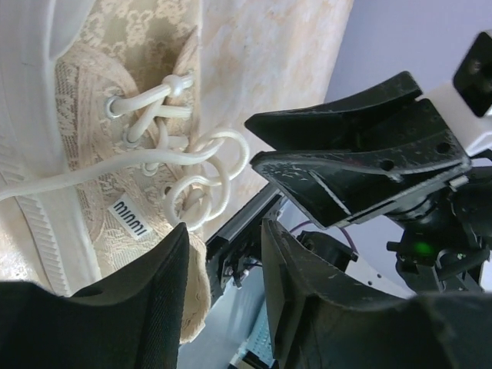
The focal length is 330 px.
**Seen from the camera, would moving leftward make the gripper's sideways miss of the sole at pixel column 9, row 38 worse?**
No

**Which direction, left or right, should a viewer glance to move from the sole at pixel column 9, row 38 over to the shoe at pixel column 98, row 147 in this picture?**
Right

**Starting a slow downward pan at the top of the picture, which would a viewer see before the other: the shoe at pixel column 98, row 147 or the sole at pixel column 9, row 38?**
The sole

**Which direction, left or right, do you sweep the shoe at pixel column 98, row 147 to get it closer to the gripper, as the camera sees it?**
Right

